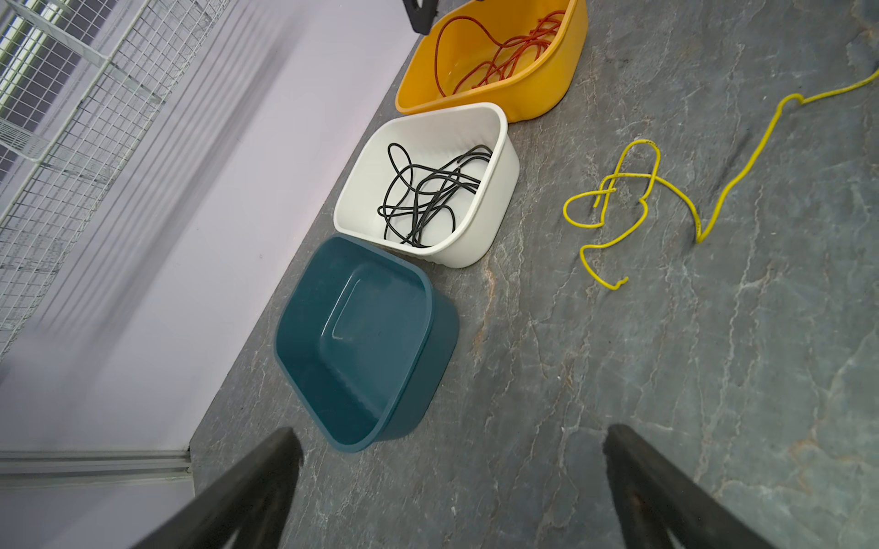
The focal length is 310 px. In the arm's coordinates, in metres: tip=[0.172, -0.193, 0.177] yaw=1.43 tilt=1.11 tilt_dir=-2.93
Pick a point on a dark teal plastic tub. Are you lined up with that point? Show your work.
Dark teal plastic tub: at (367, 326)
Spot straight below the gripper: (582, 457)
Offset right in the image ≈ -0.231 m
Offset up in the image ≈ 0.139 m
Image right, in the arm's axes = (cos(yaw), sin(yaw)) = (cos(1.43), sin(1.43)) = (0.140, 0.990)
Image up, in the arm's axes = (-sin(yaw), cos(yaw)) = (-0.990, 0.140)
Move = offset right × image right + offset up × image up = -0.231 × (0.140, 0.990) + 0.139 × (-0.990, 0.140) = (-0.170, -0.209) m
Goal = tip + move = (0.172, -0.193) + (-0.170, -0.209) = (0.002, -0.402) m
Length of the move = √((-0.170)² + (-0.209)²) = 0.269 m
Lined up (within 0.02 m)? 0.269 ≥ 0.02, so no
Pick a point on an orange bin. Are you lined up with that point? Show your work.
Orange bin: at (532, 90)
Spot straight below the gripper: (582, 457)
Offset right in the image ≈ 0.033 m, ignoring height (the point only appears left of the landing spot because of the viewpoint)
Offset up in the image ≈ 0.305 m
Image right, in the arm's axes = (cos(yaw), sin(yaw)) = (cos(1.43), sin(1.43)) = (0.140, 0.990)
Image up, in the arm's axes = (-sin(yaw), cos(yaw)) = (-0.990, 0.140)
Move = offset right × image right + offset up × image up = 0.033 × (0.140, 0.990) + 0.305 × (-0.990, 0.140) = (-0.297, 0.075) m
Goal = tip + move = (0.172, -0.193) + (-0.297, 0.075) = (-0.125, -0.118) m
Length of the move = √((-0.297)² + 0.075²) = 0.306 m
Lined up (within 0.02 m)? 0.306 ≥ 0.02, so no
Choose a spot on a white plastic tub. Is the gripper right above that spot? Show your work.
White plastic tub: at (437, 134)
Spot straight below the gripper: (582, 457)
Offset right in the image ≈ -0.090 m
Offset up in the image ≈ 0.337 m
Image right, in the arm's axes = (cos(yaw), sin(yaw)) = (cos(1.43), sin(1.43)) = (0.140, 0.990)
Image up, in the arm's axes = (-sin(yaw), cos(yaw)) = (-0.990, 0.140)
Move = offset right × image right + offset up × image up = -0.090 × (0.140, 0.990) + 0.337 × (-0.990, 0.140) = (-0.346, -0.042) m
Goal = tip + move = (0.172, -0.193) + (-0.346, -0.042) = (-0.174, -0.235) m
Length of the move = √((-0.346)² + (-0.042)²) = 0.349 m
Lined up (within 0.02 m)? 0.349 ≥ 0.02, so no
